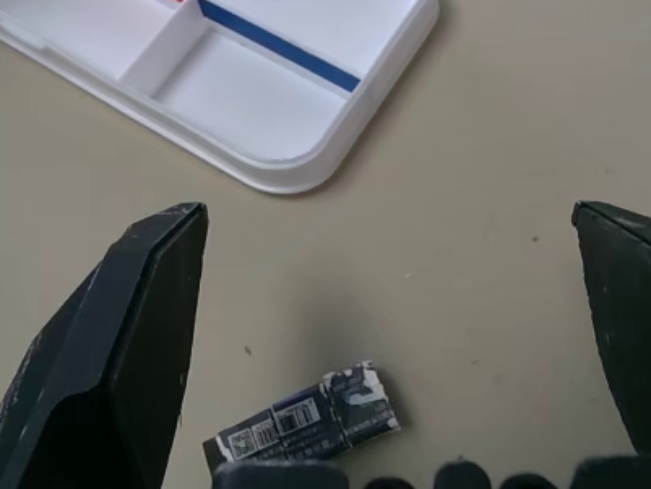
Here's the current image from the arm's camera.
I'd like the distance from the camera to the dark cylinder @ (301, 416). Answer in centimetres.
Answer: It's about 14.3 cm away.
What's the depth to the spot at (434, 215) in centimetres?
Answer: 16.7 cm, roughly.
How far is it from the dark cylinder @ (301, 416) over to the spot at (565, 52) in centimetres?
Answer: The distance is about 12.2 cm.
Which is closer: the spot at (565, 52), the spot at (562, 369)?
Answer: The nearer one is the spot at (562, 369).
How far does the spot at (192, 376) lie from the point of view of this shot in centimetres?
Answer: Its depth is about 16.1 cm.
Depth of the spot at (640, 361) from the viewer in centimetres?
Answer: It's about 9.4 cm away.
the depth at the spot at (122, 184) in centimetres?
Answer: 17.8 cm, roughly.
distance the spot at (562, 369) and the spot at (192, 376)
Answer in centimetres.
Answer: Roughly 8.9 cm in a straight line.
